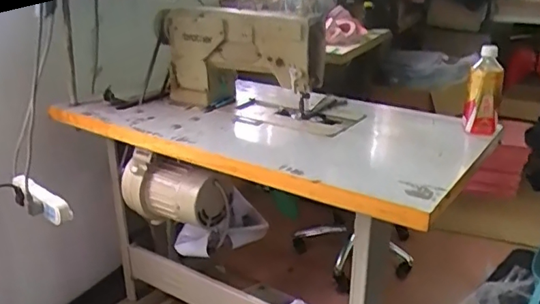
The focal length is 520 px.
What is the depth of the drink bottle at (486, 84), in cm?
114.3
